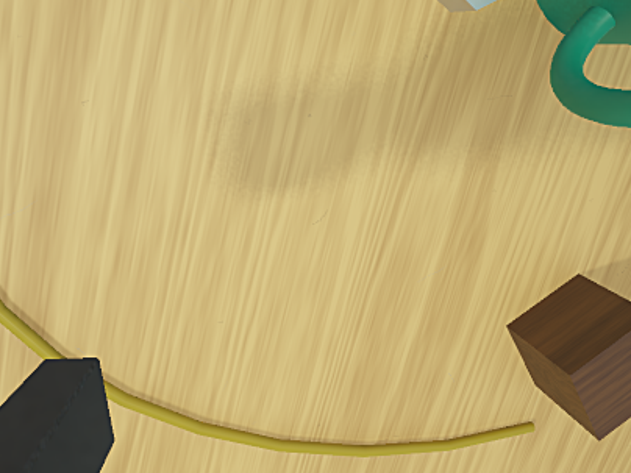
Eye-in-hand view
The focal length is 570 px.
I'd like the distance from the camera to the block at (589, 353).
approx. 21.4 centimeters

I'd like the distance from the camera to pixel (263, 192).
approx. 19.5 centimeters

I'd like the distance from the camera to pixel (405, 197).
approx. 21.2 centimeters

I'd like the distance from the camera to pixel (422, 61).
approx. 19.6 centimeters

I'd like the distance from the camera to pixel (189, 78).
approx. 17.6 centimeters

